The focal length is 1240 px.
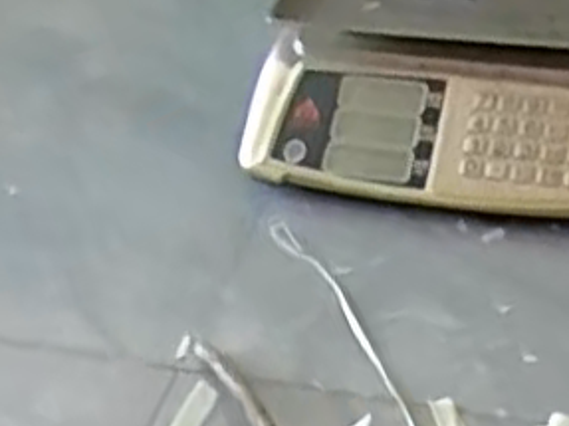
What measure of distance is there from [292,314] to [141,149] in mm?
306

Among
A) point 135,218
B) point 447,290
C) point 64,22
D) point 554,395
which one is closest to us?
point 554,395

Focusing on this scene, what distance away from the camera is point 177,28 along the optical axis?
1392 mm

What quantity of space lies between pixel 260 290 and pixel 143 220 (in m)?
0.16

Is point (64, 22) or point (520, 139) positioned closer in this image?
point (520, 139)

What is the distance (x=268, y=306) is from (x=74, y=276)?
0.18m

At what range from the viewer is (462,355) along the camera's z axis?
88.1cm

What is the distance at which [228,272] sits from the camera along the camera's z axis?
96.7 cm

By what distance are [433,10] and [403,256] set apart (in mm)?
221

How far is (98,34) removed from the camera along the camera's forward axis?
1.37 m

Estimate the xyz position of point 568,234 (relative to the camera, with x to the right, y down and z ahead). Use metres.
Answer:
(0.223, 0.017, 0.962)

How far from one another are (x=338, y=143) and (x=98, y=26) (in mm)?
459

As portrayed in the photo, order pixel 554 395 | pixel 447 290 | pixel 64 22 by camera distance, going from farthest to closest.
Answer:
pixel 64 22
pixel 447 290
pixel 554 395

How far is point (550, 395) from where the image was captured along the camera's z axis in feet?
2.75

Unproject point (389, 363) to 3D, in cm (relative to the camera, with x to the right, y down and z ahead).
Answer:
(7.5, 10.8, 88.5)

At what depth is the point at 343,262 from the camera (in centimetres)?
98.5

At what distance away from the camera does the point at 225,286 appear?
957 millimetres

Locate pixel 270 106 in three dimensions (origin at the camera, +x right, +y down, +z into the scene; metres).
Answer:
(-0.011, -0.089, 1.042)

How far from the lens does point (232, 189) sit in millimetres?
1064

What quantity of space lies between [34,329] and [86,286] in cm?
5.6

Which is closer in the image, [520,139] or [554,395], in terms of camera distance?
[554,395]

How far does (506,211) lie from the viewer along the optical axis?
3.209 feet

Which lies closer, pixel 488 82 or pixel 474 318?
pixel 474 318
